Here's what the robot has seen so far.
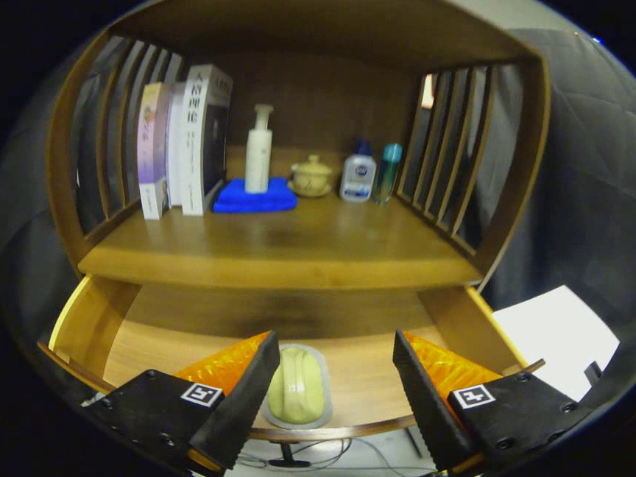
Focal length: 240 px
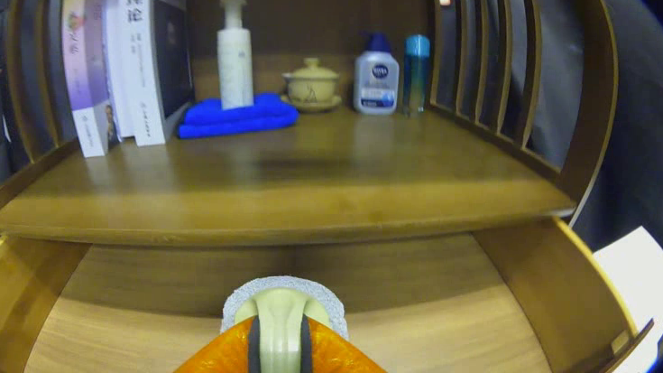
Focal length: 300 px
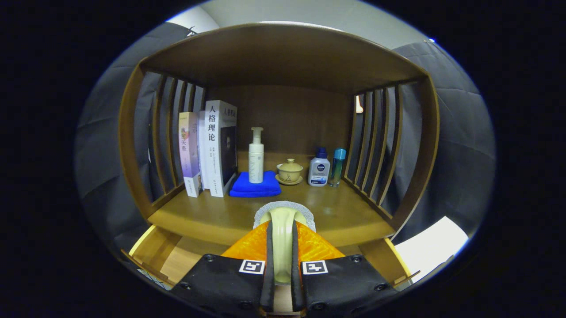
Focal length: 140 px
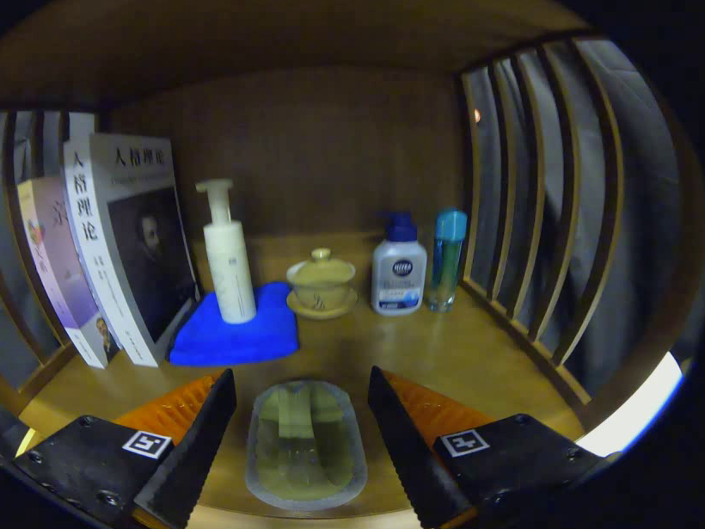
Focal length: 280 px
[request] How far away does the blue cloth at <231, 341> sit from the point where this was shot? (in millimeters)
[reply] 241 millimeters.
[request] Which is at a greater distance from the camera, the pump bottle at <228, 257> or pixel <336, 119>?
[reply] Pixel <336, 119>.
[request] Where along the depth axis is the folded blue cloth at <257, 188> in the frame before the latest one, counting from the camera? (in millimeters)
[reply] 349 millimeters.
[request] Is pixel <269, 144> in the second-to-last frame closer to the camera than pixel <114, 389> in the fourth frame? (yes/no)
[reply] No.
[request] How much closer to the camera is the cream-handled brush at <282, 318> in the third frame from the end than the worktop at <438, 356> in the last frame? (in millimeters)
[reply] 128 millimeters.
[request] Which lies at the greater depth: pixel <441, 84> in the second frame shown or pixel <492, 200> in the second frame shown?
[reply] Pixel <441, 84> in the second frame shown.
